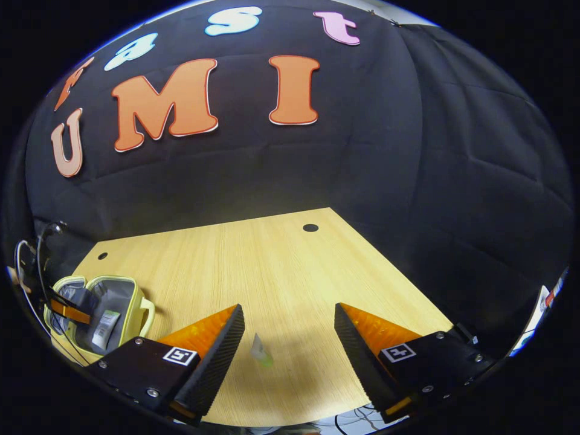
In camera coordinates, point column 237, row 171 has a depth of 603 millimeters.
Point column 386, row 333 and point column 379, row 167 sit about 730 millimeters from each other.
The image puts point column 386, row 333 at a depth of 88 millimeters.
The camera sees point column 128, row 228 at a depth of 575 millimeters.
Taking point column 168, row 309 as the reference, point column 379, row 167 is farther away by 355 millimeters.
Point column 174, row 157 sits 504 millimeters from the camera.
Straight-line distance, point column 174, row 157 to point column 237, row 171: 217 millimeters.
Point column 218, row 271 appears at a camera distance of 459 millimeters.
